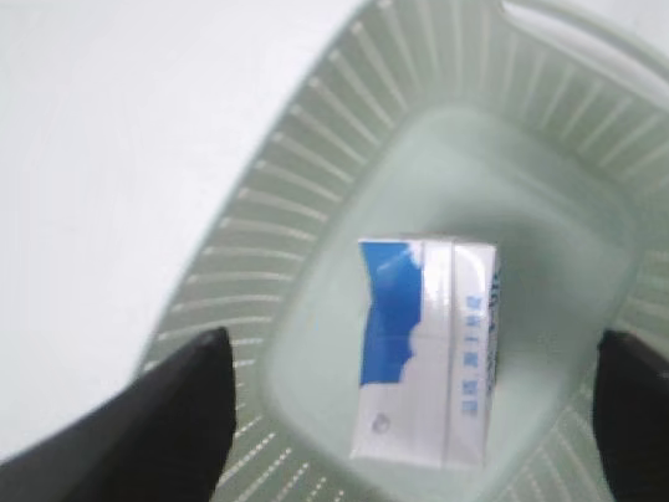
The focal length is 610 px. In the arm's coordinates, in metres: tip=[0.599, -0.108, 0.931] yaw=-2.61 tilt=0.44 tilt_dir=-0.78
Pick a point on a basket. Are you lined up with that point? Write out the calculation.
Basket: pixel (465, 109)
Where the gripper would land: (448, 310)
Offset right in the picture ~ 0.007 m
Offset up in the picture ~ 0.087 m
Picture right, in the arm's axes = (cos(yaw), sin(yaw)) = (cos(-2.61), sin(-2.61)) = (-0.862, -0.507)
Picture up, in the arm's axes = (-sin(yaw), cos(yaw)) = (0.507, -0.862)
Move = offset right * picture right + offset up * picture up = 0.007 * (-0.862, -0.507) + 0.087 * (0.507, -0.862) = (0.038, -0.079) m
Target = tip + move = (0.599, -0.108) + (0.038, -0.079) = (0.637, -0.187) m
Distance to move = sqrt(0.038**2 + (-0.079)**2) = 0.088 m
Lined up (within 0.02 m)? 0.088 >= 0.02, so no
